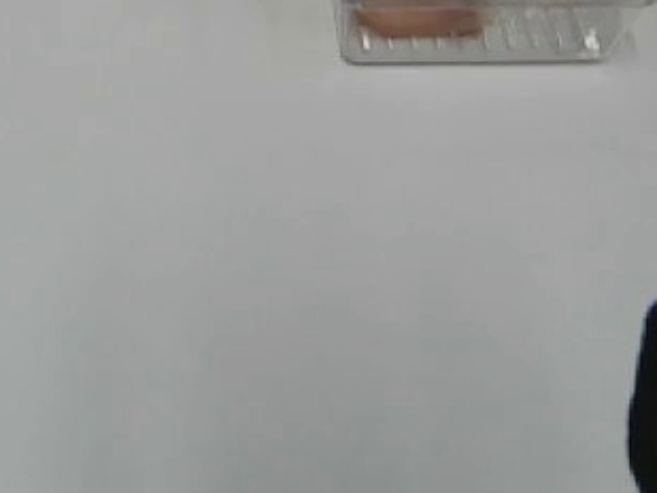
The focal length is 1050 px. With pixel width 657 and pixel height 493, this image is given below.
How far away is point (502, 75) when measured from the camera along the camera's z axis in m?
0.471

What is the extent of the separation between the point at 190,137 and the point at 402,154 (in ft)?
0.292

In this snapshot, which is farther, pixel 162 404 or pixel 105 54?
pixel 105 54

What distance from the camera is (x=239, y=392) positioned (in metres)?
0.377

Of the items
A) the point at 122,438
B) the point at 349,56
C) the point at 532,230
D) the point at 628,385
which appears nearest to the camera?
the point at 122,438

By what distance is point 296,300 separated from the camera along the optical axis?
1.308 ft

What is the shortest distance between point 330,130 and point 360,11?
0.175ft

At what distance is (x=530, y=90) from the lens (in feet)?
1.535

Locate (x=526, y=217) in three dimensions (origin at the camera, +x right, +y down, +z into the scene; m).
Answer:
(0.078, -0.012, 0.431)

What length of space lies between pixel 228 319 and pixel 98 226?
2.54 inches

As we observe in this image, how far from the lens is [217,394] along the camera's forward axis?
375 millimetres

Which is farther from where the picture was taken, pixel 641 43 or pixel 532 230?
pixel 641 43

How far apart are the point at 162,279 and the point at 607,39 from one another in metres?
0.224

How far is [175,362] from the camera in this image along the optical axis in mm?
380

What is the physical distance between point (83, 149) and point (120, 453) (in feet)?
0.423

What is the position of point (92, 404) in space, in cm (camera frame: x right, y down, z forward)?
(-8.2, 5.5, 36.8)

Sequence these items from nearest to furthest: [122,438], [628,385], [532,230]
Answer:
[122,438]
[628,385]
[532,230]

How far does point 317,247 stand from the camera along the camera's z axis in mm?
412

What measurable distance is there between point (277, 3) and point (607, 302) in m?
0.194

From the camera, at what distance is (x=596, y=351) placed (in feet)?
1.323

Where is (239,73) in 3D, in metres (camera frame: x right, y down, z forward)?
(-0.039, -0.076, 0.455)

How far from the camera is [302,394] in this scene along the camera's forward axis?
14.93 inches

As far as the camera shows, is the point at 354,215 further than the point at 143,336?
Yes
